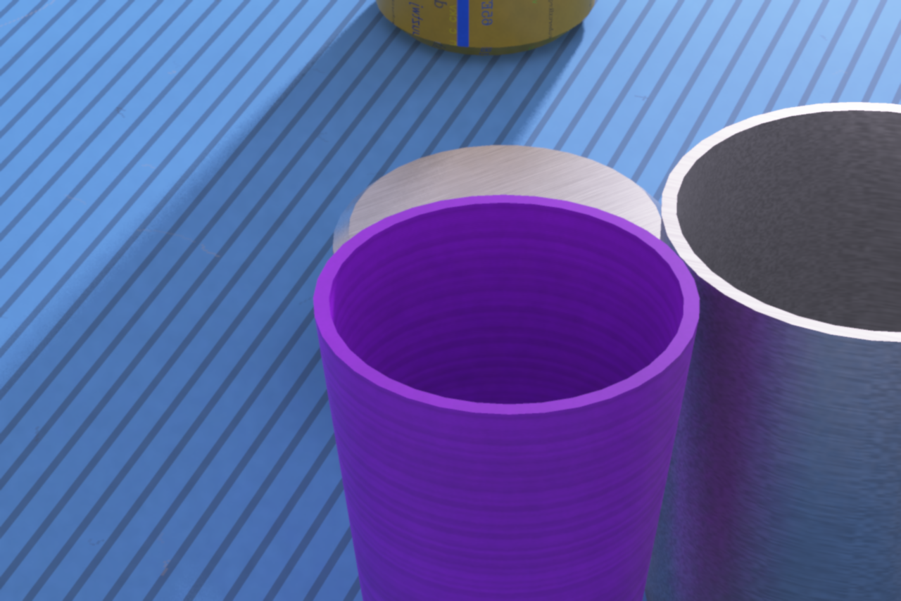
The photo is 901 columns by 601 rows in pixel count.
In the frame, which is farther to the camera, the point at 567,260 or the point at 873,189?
the point at 873,189

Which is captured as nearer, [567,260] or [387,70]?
[567,260]

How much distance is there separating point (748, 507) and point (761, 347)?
40mm

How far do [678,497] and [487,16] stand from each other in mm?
256

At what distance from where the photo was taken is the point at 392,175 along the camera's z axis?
0.678 metres

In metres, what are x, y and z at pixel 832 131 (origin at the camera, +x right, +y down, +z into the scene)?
(0.083, -0.037, 0.585)

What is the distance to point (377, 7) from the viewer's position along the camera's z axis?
0.824 m

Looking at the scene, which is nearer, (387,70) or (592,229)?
(592,229)

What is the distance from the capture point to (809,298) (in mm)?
610

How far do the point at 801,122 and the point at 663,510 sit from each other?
89 millimetres

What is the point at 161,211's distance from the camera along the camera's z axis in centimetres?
72.9

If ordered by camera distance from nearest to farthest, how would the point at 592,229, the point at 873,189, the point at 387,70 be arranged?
the point at 592,229
the point at 873,189
the point at 387,70

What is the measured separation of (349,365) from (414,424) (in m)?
0.017

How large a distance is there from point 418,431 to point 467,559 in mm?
32

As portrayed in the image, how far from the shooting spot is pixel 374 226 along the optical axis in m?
0.536

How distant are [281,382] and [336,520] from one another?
0.056 m

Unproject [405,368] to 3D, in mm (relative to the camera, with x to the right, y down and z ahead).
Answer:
(-9, 14, 553)

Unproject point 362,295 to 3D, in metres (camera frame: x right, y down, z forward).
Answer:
(-0.018, -0.001, 0.535)

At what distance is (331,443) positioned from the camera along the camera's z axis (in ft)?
2.115

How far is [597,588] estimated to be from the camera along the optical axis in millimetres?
524

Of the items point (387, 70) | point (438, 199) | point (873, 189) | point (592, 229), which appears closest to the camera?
point (592, 229)

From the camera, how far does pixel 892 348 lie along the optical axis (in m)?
0.512

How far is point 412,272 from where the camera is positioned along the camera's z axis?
1.787ft
